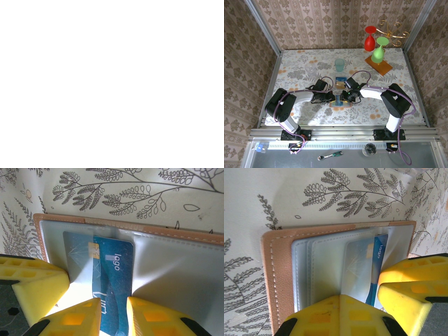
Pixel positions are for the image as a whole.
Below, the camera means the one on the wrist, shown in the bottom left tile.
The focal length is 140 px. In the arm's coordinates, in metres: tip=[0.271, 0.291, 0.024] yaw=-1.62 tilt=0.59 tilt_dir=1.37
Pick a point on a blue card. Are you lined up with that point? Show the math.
Blue card: at (115, 269)
Going straight down, the gripper lands at: (120, 297)
Gap right in the picture ≈ -0.003 m
Gap up in the picture ≈ 0.022 m
Picture right, in the arm's axes = (cos(yaw), sin(yaw)) = (cos(-1.62), sin(-1.62)) = (-0.049, -0.999)
Picture up, in the arm's axes = (-sin(yaw), cos(yaw)) = (0.999, -0.049)
Move = gap right × picture right + gap up × picture up = -0.003 × (-0.049, -0.999) + 0.022 × (0.999, -0.049) = (0.022, 0.002) m
Target = tip + move = (0.271, 0.291) + (0.022, 0.002) = (0.293, 0.293) m
Distance to move = √(0.022² + 0.002²) = 0.022 m
Lined up (within 0.02 m)? 0.022 ≥ 0.02, so no
